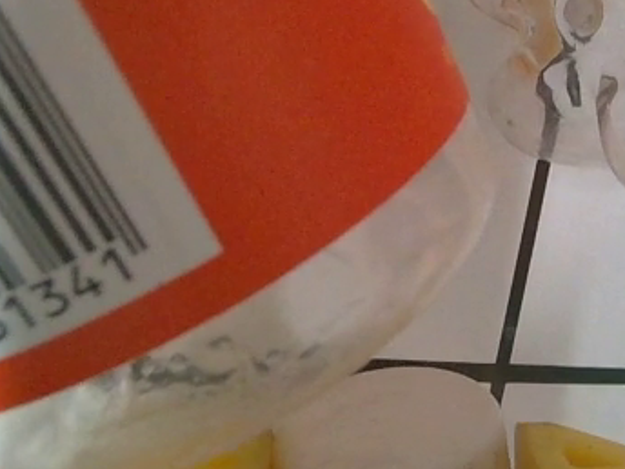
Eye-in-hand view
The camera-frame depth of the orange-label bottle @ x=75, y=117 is 1.6 in.
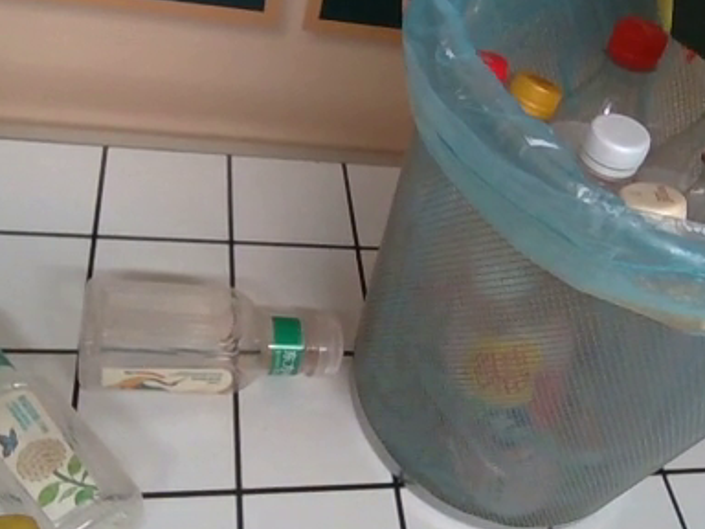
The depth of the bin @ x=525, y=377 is 12.9 in.
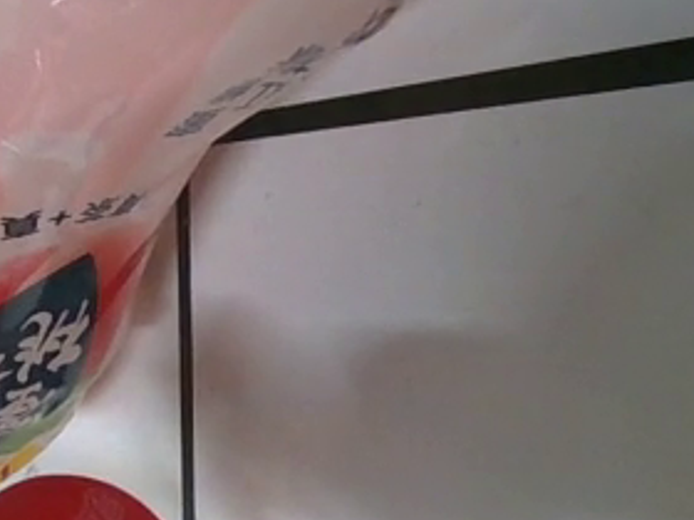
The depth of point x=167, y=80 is 3.5 in.
